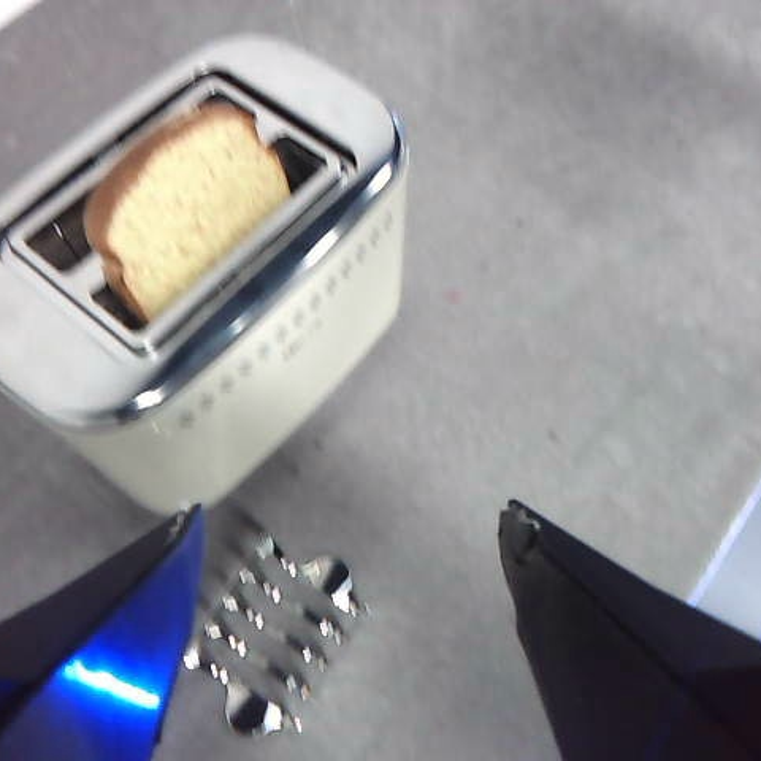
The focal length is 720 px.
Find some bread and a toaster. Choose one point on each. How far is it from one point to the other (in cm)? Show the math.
Bread: at (191, 191), depth ≈ 35.2 cm
Toaster: at (176, 403), depth ≈ 35.3 cm
Difference across the image ≈ 10.4 cm
Depth difference = 35.3 - 35.2 = 0.1 cm
Distance = √(difference across the image² + depth difference²) = √(10.4² + 0.1²) = 10.4 cm
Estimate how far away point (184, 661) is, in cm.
45.5
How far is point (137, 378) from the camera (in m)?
0.343
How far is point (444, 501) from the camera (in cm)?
49.4
